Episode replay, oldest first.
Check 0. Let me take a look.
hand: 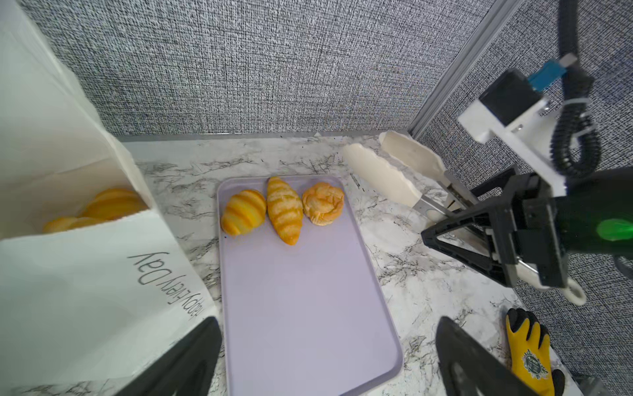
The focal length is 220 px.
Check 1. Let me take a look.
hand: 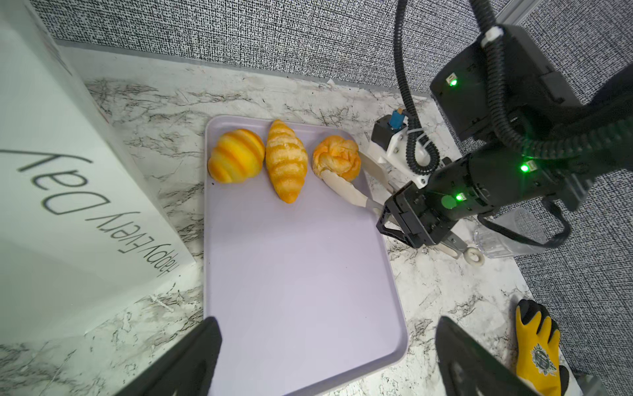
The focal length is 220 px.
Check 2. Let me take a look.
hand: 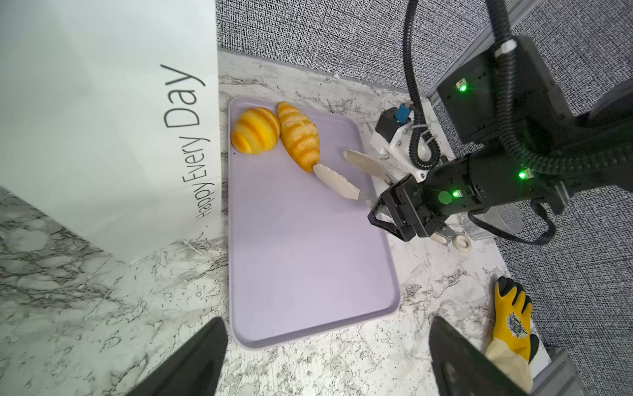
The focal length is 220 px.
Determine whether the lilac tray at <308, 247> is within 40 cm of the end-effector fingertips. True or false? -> true
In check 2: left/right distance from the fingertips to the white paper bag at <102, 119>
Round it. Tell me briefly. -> For the white paper bag at <102, 119>: 12 cm left.
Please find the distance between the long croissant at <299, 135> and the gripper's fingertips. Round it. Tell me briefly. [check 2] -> Around 32 cm to the long croissant at <299, 135>.
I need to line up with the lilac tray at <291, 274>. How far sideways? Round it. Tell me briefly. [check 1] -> Just about 5 cm left.
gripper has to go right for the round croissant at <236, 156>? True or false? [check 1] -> false
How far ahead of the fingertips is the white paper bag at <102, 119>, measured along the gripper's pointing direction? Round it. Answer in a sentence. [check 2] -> It's 6 cm.
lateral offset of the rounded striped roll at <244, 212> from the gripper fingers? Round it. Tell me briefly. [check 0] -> 13 cm left, roughly.
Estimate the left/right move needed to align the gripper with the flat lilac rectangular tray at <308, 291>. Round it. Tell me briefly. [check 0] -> About 3 cm left.
